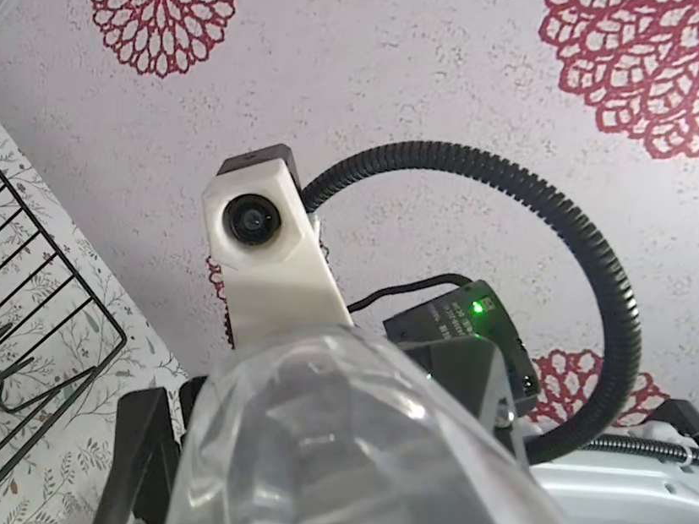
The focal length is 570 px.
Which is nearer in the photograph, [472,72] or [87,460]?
[87,460]

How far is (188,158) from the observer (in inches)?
29.66

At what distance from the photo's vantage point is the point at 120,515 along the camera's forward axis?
0.306 ft

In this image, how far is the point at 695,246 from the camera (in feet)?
2.498

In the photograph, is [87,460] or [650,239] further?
[650,239]

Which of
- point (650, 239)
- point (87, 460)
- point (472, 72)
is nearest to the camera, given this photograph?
point (87, 460)

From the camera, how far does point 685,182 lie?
0.741 m

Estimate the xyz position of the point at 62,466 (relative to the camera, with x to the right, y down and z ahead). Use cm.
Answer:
(-25.7, 17.6, 47.0)

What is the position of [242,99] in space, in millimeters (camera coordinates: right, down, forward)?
(-142, -199, 727)

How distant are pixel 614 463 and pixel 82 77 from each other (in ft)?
2.310

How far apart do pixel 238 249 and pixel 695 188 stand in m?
0.688

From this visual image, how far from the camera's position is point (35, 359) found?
19.82 inches

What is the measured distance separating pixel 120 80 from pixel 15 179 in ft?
0.657

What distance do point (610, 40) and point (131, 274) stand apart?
0.641 meters

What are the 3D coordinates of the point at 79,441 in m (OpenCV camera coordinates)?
(-0.258, 0.165, 0.503)

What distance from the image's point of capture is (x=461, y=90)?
717 millimetres

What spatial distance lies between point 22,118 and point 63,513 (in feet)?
1.818

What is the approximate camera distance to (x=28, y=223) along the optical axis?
1.953ft

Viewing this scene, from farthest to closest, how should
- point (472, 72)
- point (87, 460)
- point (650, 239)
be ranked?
point (650, 239) > point (472, 72) > point (87, 460)

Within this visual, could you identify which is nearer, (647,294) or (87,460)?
(87,460)

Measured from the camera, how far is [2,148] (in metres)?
0.626

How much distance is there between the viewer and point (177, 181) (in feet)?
2.506

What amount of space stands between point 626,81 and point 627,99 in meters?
0.017
